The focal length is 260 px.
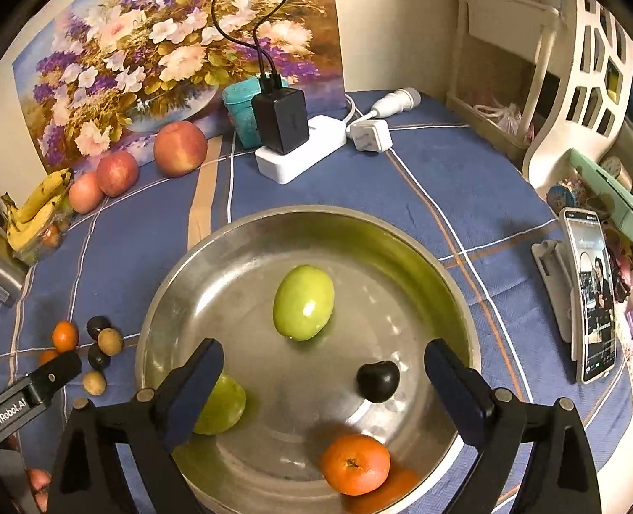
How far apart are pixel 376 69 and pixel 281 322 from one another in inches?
19.41

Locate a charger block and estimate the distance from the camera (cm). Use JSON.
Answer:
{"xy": [298, 136], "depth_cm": 25.6}

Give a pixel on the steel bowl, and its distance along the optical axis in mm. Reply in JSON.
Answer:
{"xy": [189, 267], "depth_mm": 189}

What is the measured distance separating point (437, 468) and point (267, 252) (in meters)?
0.20

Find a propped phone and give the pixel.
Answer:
(592, 292)

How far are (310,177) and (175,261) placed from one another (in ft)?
0.56

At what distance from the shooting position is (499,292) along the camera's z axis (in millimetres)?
182

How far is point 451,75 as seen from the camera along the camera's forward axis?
0.40 m

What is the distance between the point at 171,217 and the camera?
26.0 centimetres

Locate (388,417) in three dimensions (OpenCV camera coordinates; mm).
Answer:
(47, 107, 143)

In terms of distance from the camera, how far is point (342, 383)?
16.0cm

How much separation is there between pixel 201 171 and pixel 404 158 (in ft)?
0.86

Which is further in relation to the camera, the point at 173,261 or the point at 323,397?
the point at 173,261

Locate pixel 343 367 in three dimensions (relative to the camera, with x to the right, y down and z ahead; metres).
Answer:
(0.018, 0.076, 0.166)

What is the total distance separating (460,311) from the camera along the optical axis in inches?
5.78

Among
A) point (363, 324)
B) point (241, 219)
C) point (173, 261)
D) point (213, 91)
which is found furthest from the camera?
point (213, 91)

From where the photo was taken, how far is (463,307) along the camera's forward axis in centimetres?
14.7

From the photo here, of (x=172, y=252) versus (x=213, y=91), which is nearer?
(x=172, y=252)

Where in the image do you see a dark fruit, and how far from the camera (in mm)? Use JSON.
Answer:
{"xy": [378, 380], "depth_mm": 139}

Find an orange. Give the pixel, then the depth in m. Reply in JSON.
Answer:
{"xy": [355, 464], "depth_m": 0.102}

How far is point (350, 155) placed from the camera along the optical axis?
30.0 cm

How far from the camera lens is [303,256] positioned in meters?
0.21
